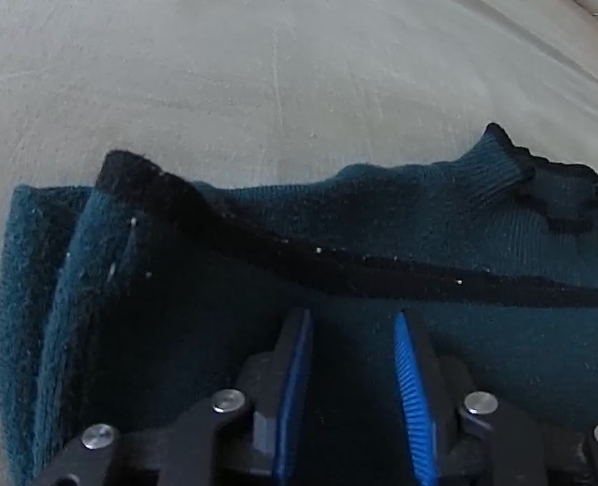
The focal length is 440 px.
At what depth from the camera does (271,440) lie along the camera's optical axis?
72 mm

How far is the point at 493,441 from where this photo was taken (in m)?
0.066

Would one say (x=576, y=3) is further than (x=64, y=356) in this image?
Yes

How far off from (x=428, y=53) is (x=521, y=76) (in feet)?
0.474

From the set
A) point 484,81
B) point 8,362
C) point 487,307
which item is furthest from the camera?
point 484,81

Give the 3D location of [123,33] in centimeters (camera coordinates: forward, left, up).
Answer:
(17.1, 8.2, 9.2)

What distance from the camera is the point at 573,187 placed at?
0.239m

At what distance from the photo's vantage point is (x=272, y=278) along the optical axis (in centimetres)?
12.7

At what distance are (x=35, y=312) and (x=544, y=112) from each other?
1.338ft

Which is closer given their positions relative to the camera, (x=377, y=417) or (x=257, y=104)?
(x=377, y=417)

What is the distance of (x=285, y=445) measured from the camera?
0.072m

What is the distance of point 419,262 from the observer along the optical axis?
159mm

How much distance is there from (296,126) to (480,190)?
91mm

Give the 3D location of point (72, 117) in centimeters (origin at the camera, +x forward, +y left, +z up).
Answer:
(14.1, 8.5, 4.4)

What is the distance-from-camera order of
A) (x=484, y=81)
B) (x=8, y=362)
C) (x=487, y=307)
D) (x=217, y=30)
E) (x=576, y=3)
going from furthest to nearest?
(x=576, y=3) → (x=484, y=81) → (x=217, y=30) → (x=487, y=307) → (x=8, y=362)

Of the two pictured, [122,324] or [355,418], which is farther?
[355,418]

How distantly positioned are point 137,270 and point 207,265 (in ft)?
0.071

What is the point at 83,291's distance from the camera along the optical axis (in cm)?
9.0

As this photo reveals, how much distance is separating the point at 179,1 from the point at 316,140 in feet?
0.358

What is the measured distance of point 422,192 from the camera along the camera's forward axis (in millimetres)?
174

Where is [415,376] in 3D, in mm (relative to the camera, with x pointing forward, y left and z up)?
(90, -25, -29)

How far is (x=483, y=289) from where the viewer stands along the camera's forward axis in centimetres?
16.8
